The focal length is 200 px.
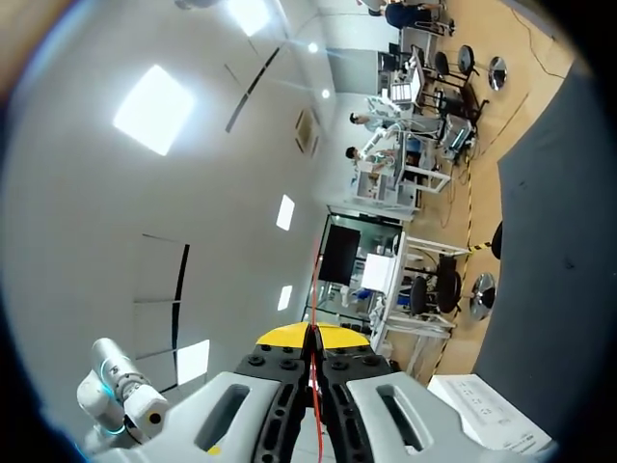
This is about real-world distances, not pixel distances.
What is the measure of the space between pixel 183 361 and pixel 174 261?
4.228ft

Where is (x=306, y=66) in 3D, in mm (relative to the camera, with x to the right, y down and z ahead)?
(-147, -3349, 2979)

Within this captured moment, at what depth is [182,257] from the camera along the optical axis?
1684 millimetres

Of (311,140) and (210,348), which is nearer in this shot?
(210,348)

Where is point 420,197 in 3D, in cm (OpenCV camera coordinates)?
(235.4, -84.7, 397.4)

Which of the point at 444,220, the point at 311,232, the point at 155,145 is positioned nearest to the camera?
the point at 155,145

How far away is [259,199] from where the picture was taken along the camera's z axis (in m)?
2.869

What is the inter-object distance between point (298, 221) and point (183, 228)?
9.782ft

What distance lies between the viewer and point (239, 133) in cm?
207.4

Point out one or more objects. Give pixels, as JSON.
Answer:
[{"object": "tape", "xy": [314, 289]}]

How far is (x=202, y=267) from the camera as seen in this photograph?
6.582 ft

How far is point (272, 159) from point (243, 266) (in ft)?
5.473

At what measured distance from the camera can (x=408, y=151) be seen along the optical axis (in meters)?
4.434

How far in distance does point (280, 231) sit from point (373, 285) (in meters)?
2.245

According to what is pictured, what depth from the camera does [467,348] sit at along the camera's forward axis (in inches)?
43.00

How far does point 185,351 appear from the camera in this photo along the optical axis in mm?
1767

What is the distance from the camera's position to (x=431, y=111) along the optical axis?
2.877m

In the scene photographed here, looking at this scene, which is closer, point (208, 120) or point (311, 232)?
point (208, 120)
